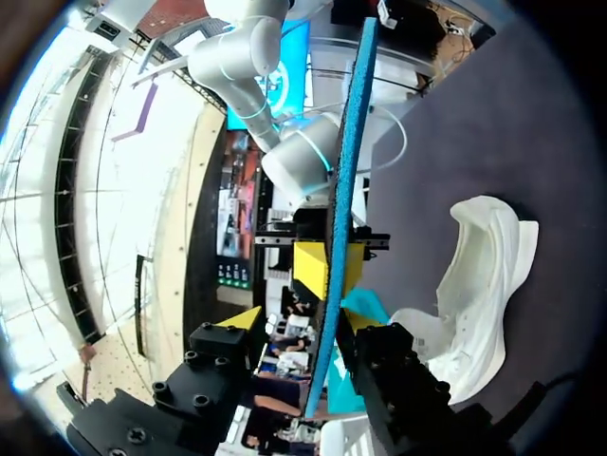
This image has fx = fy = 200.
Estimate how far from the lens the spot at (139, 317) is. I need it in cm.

371.6 cm

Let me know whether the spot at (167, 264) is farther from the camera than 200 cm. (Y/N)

Y

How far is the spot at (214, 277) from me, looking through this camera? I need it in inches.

236.9 in

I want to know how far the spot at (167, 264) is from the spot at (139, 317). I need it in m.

1.784 m

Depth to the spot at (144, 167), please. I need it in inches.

138.2 in

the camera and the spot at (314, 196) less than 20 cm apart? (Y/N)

N

